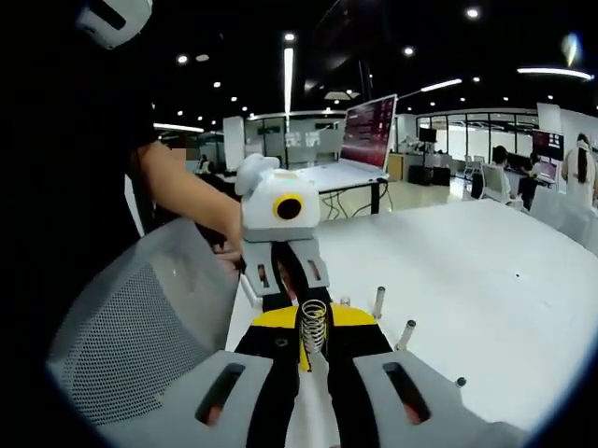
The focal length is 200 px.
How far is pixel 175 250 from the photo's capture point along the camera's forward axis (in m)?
0.262

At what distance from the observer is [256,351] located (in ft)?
0.209

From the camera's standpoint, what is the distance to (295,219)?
7.14 inches

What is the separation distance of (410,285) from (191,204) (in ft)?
1.309

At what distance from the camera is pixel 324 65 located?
2976 mm

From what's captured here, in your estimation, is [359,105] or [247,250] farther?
[359,105]

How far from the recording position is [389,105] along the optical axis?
46.4 centimetres

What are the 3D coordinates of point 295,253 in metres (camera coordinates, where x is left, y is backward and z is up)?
(0.011, -0.191, -0.033)

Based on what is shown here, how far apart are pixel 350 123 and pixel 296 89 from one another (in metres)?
4.368

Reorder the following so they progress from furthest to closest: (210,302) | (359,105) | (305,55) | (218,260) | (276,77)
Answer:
(276,77) → (305,55) → (359,105) → (218,260) → (210,302)

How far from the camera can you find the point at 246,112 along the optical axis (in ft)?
16.027

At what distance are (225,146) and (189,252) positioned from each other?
5786 millimetres

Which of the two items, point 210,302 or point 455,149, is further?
point 455,149

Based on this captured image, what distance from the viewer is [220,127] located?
5.012 metres

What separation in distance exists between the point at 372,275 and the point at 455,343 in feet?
0.702

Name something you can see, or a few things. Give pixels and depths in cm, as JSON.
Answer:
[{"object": "spring", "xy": [315, 322], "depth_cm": 10.8}]

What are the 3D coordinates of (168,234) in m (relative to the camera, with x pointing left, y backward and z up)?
(0.220, -0.261, -0.024)

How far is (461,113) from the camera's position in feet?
12.059
